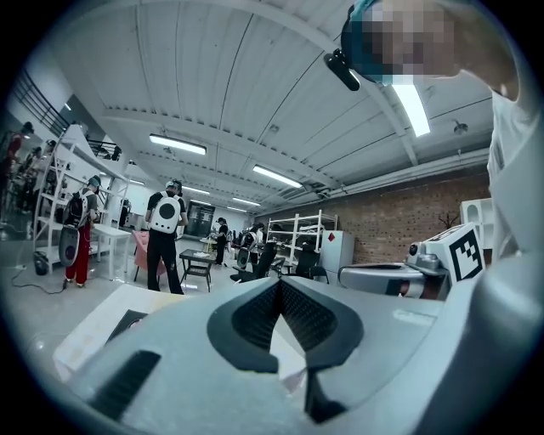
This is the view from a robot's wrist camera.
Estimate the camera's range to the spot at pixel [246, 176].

approximately 390.1 centimeters

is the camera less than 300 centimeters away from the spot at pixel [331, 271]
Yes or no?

yes

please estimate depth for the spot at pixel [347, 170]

approximately 267.5 centimeters

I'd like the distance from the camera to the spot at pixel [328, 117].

approximately 149.9 centimeters

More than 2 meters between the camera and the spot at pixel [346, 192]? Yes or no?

yes

